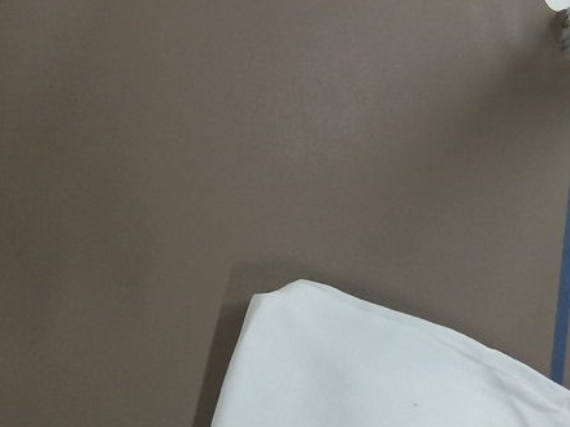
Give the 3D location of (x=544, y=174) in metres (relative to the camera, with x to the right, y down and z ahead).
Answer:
(0.161, -0.024, 0.383)

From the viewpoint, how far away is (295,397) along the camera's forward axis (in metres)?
0.275

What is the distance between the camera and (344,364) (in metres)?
0.290

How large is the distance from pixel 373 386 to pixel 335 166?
0.111m

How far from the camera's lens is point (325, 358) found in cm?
28.6

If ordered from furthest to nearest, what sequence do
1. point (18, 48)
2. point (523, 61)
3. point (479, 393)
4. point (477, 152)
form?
1. point (523, 61)
2. point (477, 152)
3. point (479, 393)
4. point (18, 48)

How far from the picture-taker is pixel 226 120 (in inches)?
11.54

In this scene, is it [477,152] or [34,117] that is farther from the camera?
[477,152]

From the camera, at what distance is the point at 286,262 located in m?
0.290

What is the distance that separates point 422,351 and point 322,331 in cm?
5.9

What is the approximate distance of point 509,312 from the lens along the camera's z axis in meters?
0.344

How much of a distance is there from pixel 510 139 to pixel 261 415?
9.02 inches

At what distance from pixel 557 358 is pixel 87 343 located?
0.861 feet

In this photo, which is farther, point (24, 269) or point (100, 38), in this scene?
point (100, 38)

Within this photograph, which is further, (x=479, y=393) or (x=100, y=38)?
(x=479, y=393)

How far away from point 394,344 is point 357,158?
9.8cm

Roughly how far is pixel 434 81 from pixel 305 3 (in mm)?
90

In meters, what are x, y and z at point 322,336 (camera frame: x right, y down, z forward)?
(0.018, 0.059, 0.288)

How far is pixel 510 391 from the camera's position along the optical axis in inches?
13.03

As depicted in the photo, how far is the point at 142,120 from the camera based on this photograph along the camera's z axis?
274mm

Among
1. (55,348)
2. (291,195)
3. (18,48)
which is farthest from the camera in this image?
(291,195)

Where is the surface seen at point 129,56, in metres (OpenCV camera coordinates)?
(-0.072, -0.073, 0.279)

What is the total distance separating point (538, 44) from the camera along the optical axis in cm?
40.9
